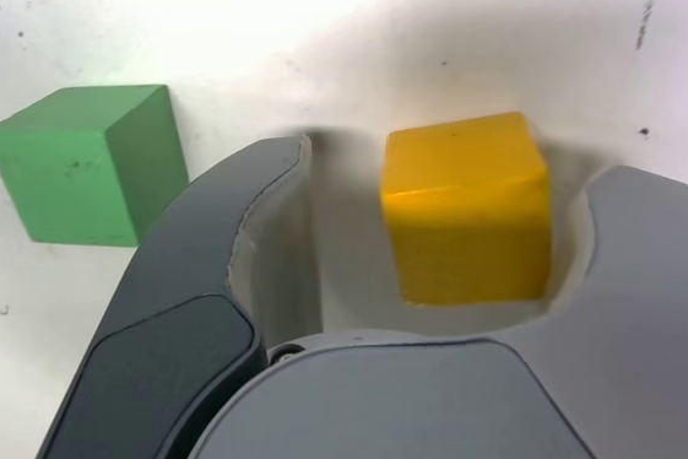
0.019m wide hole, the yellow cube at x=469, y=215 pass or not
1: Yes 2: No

2

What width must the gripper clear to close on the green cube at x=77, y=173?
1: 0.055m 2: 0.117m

1

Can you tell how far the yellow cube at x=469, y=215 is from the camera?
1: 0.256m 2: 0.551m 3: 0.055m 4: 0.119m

4

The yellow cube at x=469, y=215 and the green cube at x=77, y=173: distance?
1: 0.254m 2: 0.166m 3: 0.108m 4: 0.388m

3

